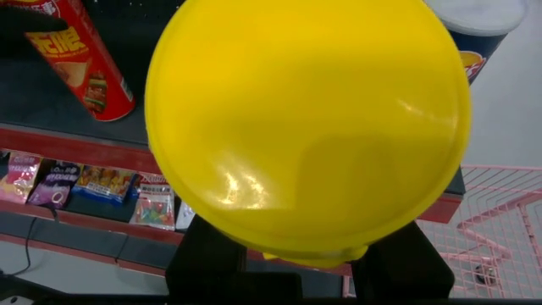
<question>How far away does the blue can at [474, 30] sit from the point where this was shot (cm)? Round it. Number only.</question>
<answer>18</answer>
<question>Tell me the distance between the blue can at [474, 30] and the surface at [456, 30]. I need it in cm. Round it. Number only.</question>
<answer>1</answer>
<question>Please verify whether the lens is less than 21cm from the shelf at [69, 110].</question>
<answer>Nope.</answer>
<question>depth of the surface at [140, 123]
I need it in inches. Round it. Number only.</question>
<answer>17</answer>
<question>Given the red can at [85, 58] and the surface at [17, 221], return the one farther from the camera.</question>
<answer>surface at [17, 221]</answer>
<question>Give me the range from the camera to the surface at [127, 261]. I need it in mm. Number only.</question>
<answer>1112</answer>
